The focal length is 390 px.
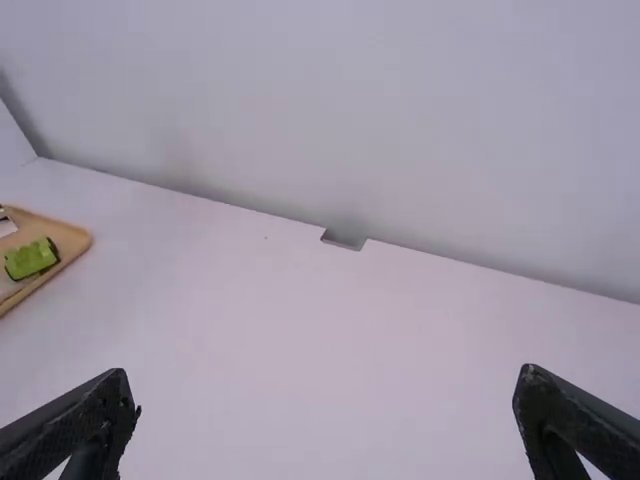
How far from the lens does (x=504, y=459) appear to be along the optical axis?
34.3 centimetres

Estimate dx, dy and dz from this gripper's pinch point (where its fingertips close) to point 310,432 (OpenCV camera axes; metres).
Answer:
(-0.011, 0.145, 0.279)

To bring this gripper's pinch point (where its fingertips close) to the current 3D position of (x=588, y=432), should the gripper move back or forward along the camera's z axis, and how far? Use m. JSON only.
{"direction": "back", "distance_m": 0.026}

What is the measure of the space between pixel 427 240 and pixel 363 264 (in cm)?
10.3

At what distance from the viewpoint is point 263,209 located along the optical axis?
67.4cm

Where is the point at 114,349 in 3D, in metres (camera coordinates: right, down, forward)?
(-0.245, 0.124, 0.462)

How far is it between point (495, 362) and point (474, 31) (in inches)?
13.14

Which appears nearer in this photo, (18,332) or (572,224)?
(572,224)

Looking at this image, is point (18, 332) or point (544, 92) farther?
point (18, 332)

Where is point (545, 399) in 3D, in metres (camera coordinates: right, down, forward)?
(0.047, 0.032, 0.081)

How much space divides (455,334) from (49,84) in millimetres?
804

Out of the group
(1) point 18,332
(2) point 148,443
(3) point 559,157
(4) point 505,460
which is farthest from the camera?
(1) point 18,332

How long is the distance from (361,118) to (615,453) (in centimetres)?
46.2

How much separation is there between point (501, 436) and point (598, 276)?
10.05 inches

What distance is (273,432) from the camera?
1.235 ft

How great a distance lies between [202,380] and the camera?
42.4cm

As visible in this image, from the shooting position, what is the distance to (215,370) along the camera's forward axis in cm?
43.2

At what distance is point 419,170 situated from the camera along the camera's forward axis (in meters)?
0.496

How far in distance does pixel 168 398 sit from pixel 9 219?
1.578ft

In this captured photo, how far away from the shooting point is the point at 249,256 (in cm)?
56.7

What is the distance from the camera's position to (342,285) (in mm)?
512

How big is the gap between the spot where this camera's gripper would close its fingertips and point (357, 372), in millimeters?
340

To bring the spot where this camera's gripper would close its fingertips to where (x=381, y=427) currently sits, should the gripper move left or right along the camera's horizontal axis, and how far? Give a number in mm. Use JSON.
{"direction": "right", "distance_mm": 57}

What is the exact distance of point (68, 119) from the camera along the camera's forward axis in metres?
0.751

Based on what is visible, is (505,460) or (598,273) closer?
(505,460)

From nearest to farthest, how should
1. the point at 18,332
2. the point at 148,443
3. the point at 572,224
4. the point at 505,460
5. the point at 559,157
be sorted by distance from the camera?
the point at 505,460 < the point at 148,443 < the point at 559,157 < the point at 572,224 < the point at 18,332

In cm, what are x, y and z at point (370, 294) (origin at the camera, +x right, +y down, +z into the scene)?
(6.2, 6.3, 49.8)
